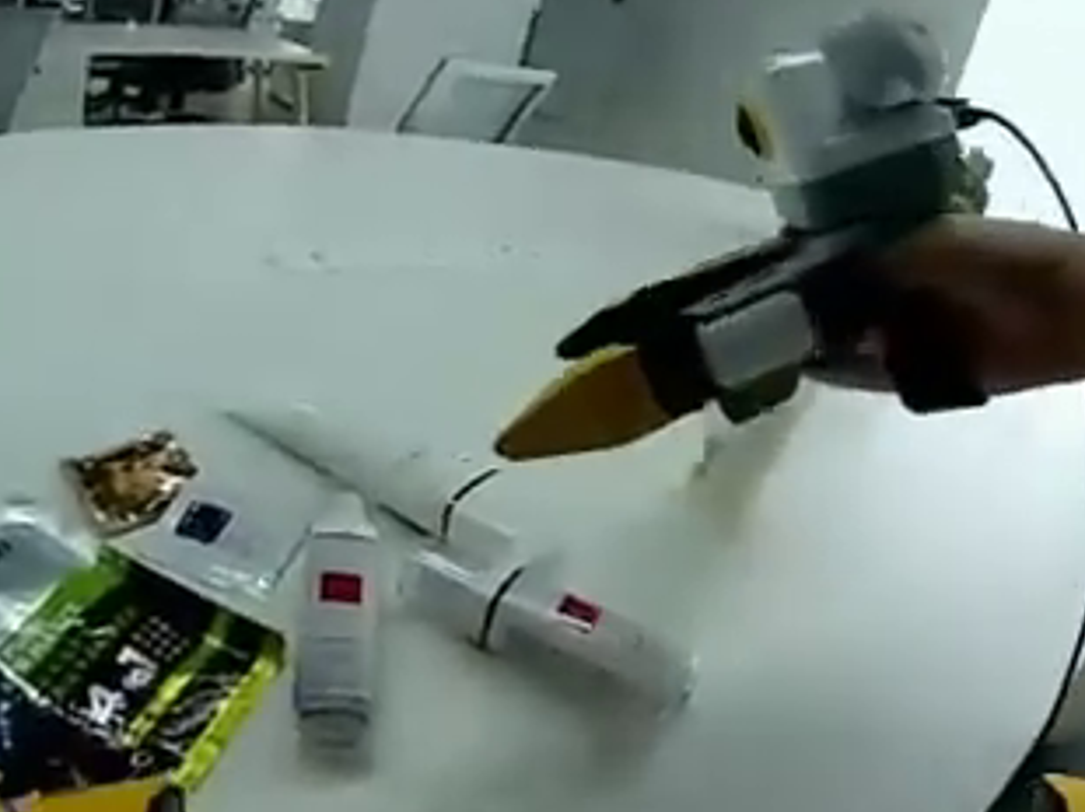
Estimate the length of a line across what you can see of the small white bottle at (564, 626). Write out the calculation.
Real span ≈ 11.8 cm
Opposite edges: (412, 571), (692, 673)
Apparent span = √((692 − 412)² + (673 − 571)²) = 298 px
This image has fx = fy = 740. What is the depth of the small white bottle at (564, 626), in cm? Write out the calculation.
Depth = focal length × real span / apparent span = 740 × 11.8 / 298 = 29.3 cm
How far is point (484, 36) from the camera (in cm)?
271.2
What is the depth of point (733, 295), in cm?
23.7
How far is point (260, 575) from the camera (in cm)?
28.1
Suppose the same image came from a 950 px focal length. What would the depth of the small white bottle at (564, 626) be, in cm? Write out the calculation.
Depth = focal length × real span / apparent span = 950 × 11.8 / 298 = 37.6 cm
